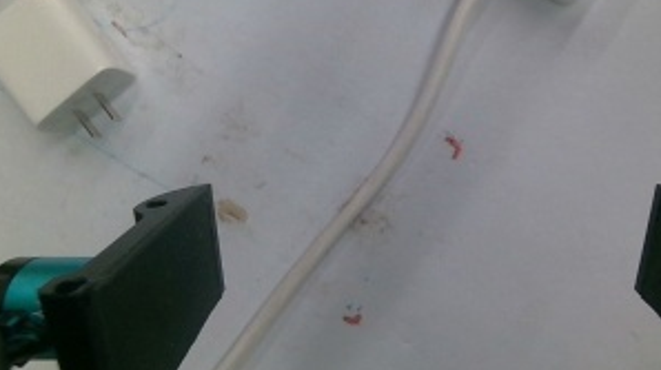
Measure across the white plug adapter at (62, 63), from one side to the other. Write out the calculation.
Actual size ≈ 4.6 cm
Edges: (18, 100), (98, 34)
Apparent size = √((98 − 18)² + (100 − 34)²) = 104 px
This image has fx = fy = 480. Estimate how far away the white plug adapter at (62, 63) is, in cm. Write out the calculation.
Depth = focal length × actual size / apparent size = 480 × 4.6 / 104 = 21.2 cm
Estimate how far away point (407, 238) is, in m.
0.23
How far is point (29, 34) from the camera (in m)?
0.21
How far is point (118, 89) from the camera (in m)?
0.23
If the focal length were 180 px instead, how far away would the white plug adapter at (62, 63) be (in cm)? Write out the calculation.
Depth = focal length × actual size / apparent size = 180 × 4.6 / 104 = 8.0 cm
